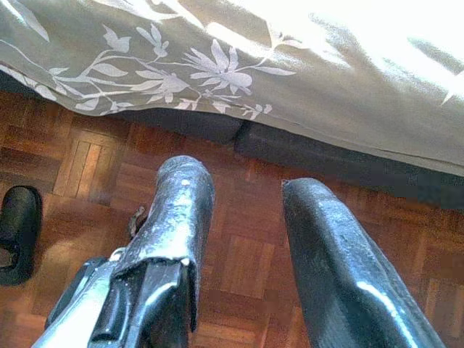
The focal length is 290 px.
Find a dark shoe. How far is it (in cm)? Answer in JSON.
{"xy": [18, 232], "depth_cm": 63.2}
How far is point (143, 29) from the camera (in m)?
0.29
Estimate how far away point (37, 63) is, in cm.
34.2
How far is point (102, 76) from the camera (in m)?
0.36
